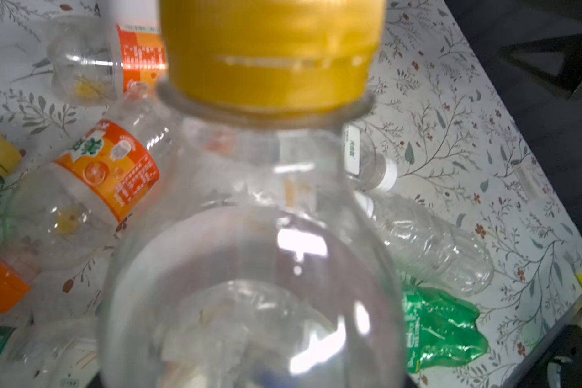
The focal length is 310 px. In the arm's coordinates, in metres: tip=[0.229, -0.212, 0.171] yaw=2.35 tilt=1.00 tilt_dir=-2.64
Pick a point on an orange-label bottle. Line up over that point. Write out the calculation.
Orange-label bottle: pixel (107, 160)
Spot straight below the gripper: (160, 330)
Gap right in the picture ≈ -0.054 m
Gap up in the picture ≈ 0.088 m
Picture right, in the arm's axes = (cos(yaw), sin(yaw)) = (cos(2.35), sin(2.35)) = (-0.703, 0.711)
Picture up, in the arm's axes = (-sin(yaw), cos(yaw)) = (-0.711, -0.703)
Move = gap right × picture right + gap up × picture up = -0.054 × (-0.703, 0.711) + 0.088 × (-0.711, -0.703) = (-0.025, -0.100) m
Goal = tip + move = (0.229, -0.212) + (-0.025, -0.100) = (0.204, -0.312) m
Length of the move = √((-0.025)² + (-0.100)²) = 0.103 m
Lined up already (within 0.02 m)? 0.103 ≥ 0.02, so no
